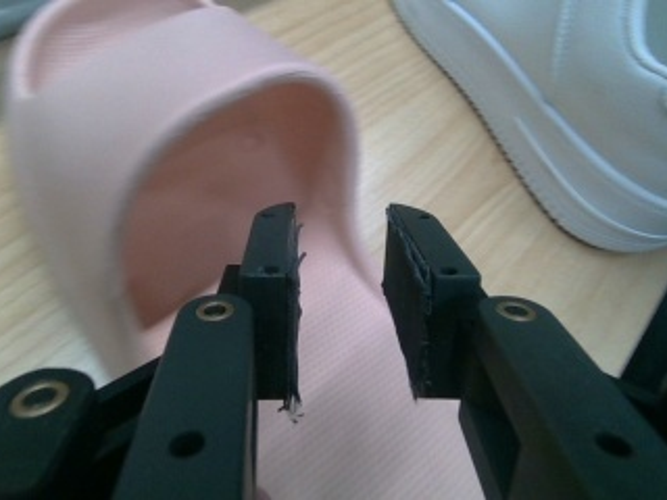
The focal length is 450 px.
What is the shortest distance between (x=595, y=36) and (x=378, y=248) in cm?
12.1

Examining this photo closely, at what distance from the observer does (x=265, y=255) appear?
0.085 metres

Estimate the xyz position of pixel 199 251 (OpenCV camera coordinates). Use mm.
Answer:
(-52, 0, 172)

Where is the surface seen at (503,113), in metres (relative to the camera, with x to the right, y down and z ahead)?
(0.086, -0.069, 0.233)

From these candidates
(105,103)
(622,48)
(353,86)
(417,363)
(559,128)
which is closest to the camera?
(417,363)

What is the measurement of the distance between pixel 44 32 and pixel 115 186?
0.352ft

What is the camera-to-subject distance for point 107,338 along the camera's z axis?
0.142 metres

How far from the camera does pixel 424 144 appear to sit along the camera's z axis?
23.3 cm

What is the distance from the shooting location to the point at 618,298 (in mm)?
215

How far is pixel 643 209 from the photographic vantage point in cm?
19.6

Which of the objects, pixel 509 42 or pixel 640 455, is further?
pixel 509 42

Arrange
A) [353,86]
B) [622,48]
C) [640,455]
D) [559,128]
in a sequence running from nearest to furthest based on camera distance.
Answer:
1. [640,455]
2. [622,48]
3. [559,128]
4. [353,86]

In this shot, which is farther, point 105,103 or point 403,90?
point 403,90

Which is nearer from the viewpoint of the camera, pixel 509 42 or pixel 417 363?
pixel 417 363

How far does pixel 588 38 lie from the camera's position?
18.7cm

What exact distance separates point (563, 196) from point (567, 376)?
175 millimetres

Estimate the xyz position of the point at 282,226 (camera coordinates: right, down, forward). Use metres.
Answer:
(-0.011, -0.005, 0.098)

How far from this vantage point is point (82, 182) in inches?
4.44

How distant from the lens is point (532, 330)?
7.2 centimetres

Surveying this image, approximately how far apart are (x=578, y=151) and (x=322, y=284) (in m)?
0.127

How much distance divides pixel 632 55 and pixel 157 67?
17.2cm

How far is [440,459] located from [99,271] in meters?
0.129

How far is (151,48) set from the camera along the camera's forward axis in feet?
0.418
